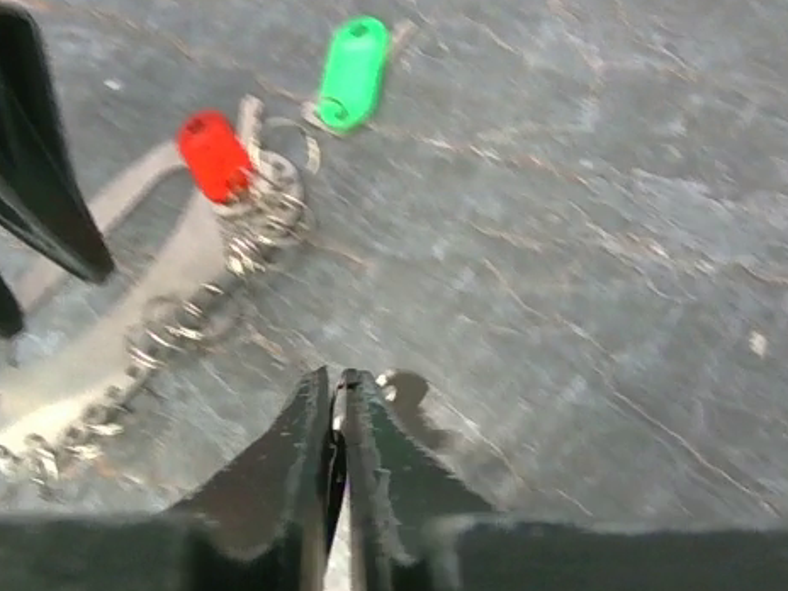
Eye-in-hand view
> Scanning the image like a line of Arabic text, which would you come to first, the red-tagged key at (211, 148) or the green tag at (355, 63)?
The green tag
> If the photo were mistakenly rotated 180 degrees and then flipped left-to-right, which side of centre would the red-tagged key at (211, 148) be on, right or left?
Left
